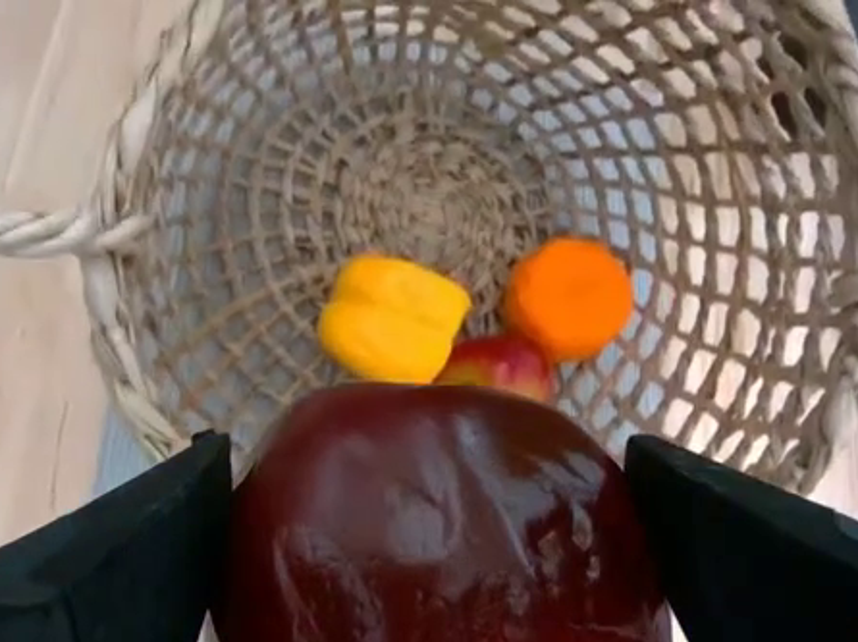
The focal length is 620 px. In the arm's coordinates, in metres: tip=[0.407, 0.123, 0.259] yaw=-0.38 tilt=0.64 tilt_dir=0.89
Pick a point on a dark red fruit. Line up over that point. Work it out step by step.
Dark red fruit: pixel (442, 550)
Spot straight below the gripper: (440, 458)
Error right in the picture ≈ -0.007 m
Error up in the picture ≈ -0.013 m
Picture right, in the arm's axes = (cos(yaw), sin(yaw)) = (cos(-0.38), sin(-0.38)) = (0.929, -0.371)
Picture up, in the arm's axes = (-sin(yaw), cos(yaw)) = (0.371, 0.929)
Move = error right · picture right + error up · picture up = -0.007 · (0.929, -0.371) + (-0.013) · (0.371, 0.929) = (-0.011, -0.009) m
Target = tip + move = (0.407, 0.123) + (-0.011, -0.009) = (0.396, 0.114) m
Distance to move = √((-0.011)² + (-0.009)²) = 0.014 m
Lined up already (within 0.02 m)? 0.014 < 0.02, so yes
